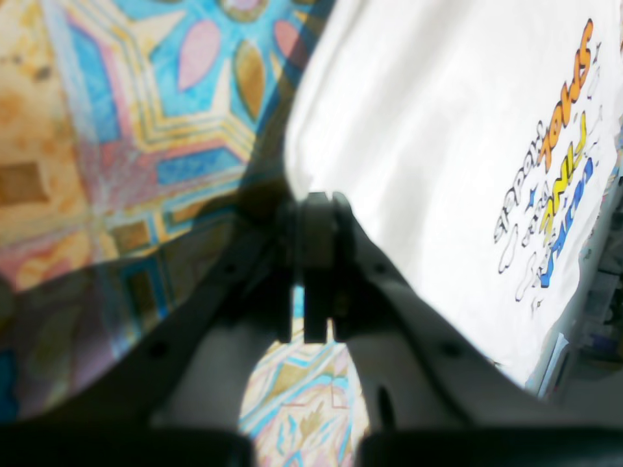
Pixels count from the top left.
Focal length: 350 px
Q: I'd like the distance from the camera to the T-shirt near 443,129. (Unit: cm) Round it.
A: approximately 16 centimeters
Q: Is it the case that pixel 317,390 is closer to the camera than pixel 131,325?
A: no
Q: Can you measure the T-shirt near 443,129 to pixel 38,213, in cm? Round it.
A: approximately 15 centimeters
